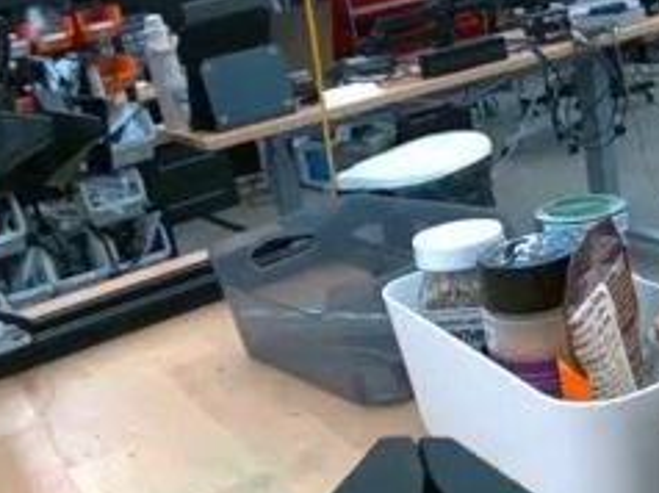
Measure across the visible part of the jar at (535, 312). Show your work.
Real size ≈ 3.2 cm
Edge pixels: (486, 308), (563, 315)
Size in the image = sqrt((563 - 486)^2 + (315 - 308)^2) = 77 px
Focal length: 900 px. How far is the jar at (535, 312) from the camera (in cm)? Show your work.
Depth = focal length * real size / size in the image = 900 * 3.2 / 77 = 37.4 cm
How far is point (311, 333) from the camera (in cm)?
54.1
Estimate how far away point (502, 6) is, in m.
2.926
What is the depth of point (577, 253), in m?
0.362
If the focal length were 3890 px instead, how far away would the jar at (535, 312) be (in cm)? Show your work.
Depth = focal length * real size / size in the image = 3890 * 3.2 / 77 = 161.7 cm
